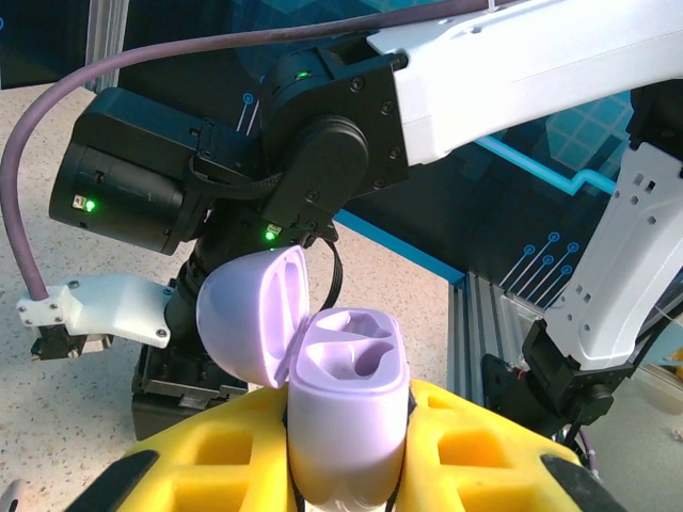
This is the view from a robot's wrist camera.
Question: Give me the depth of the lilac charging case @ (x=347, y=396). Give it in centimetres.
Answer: 6.0 cm, roughly.

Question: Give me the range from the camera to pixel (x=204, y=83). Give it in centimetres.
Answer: Approximately 69.9 cm.

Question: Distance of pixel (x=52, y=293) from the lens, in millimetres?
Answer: Roughly 229 mm from the viewpoint.

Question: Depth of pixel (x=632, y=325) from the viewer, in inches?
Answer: It's 13.7 in away.

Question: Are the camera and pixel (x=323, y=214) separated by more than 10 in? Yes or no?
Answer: no

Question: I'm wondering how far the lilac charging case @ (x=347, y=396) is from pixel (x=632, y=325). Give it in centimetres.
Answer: About 38.0 cm apart.

